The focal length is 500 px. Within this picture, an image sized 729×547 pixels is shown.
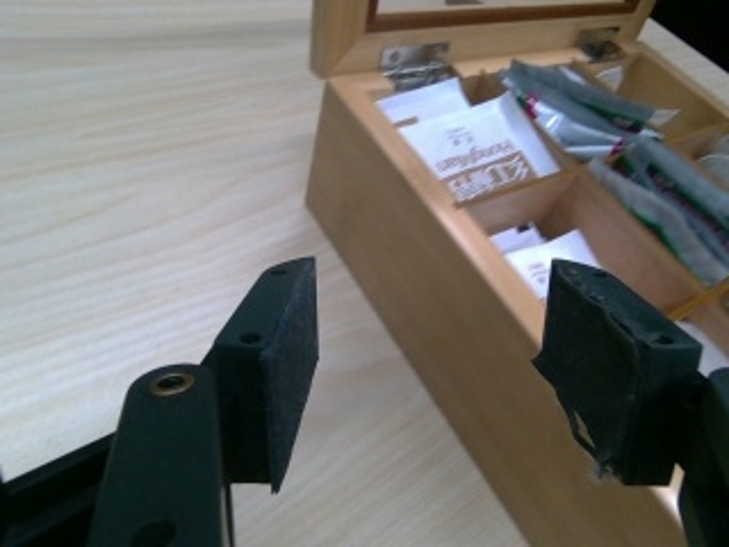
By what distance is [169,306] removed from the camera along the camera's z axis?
0.210 m

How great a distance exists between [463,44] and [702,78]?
15.35 inches

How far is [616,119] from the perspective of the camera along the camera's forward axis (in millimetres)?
225

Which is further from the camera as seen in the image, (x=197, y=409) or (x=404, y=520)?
(x=404, y=520)

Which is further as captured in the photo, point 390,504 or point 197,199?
point 197,199

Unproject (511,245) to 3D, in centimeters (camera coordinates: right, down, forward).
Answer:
(6.1, -1.2, 20.0)

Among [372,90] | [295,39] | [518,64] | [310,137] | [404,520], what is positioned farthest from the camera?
[295,39]

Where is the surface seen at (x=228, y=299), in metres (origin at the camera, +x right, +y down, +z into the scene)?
(-0.058, 0.011, 0.217)

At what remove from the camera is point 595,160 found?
20.0 cm

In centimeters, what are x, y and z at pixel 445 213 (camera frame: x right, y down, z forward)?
(2.8, -2.1, 16.9)

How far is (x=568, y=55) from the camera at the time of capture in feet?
0.874

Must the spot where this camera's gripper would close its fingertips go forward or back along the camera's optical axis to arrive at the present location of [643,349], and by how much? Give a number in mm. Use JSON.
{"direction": "back", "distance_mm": 44}

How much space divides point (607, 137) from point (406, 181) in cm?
10.7

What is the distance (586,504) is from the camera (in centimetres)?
14.7

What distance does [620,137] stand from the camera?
220 mm

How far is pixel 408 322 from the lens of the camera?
0.206m

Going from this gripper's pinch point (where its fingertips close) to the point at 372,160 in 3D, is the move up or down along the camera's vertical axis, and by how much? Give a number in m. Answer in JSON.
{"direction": "up", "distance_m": 0.051}

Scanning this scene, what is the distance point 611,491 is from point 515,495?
0.156 ft

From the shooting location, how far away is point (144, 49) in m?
0.311

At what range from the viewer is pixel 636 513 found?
13.1cm

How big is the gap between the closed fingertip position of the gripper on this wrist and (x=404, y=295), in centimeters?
8.9

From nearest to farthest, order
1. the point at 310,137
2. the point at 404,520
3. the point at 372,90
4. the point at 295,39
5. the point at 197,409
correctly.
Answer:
the point at 197,409
the point at 404,520
the point at 372,90
the point at 310,137
the point at 295,39

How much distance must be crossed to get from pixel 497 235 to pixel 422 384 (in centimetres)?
7.0

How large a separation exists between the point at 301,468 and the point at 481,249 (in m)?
0.102

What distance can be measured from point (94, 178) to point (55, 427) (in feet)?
0.397

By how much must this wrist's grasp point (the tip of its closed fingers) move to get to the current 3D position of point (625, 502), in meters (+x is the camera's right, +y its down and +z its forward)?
(0.057, 0.057, 0.021)

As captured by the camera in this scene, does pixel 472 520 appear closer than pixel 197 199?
Yes
